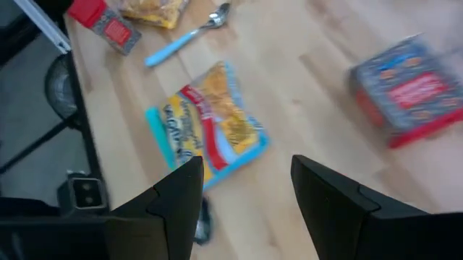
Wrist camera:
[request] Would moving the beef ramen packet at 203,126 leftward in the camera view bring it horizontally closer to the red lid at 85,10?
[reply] yes
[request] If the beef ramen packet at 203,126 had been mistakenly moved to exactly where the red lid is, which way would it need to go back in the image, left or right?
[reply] right
